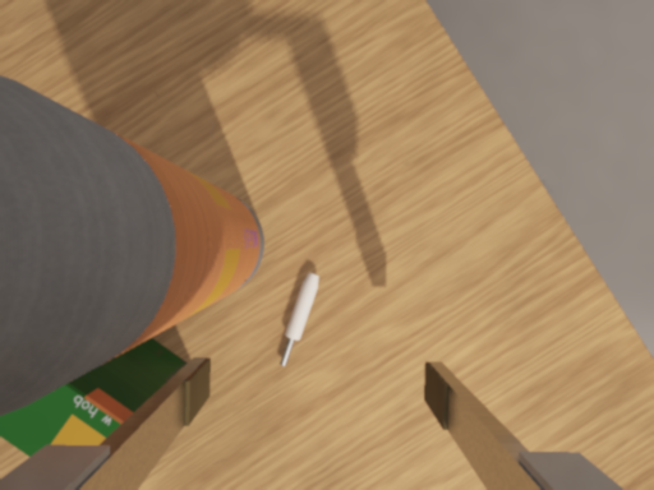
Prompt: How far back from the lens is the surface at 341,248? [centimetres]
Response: around 20.4 cm

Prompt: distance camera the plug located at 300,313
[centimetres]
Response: around 19.5 cm

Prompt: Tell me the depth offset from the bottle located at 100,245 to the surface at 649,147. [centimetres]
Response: around 33.1 cm

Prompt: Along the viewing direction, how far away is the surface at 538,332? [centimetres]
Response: around 20.6 cm

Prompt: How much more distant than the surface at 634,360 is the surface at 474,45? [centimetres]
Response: around 33.1 cm

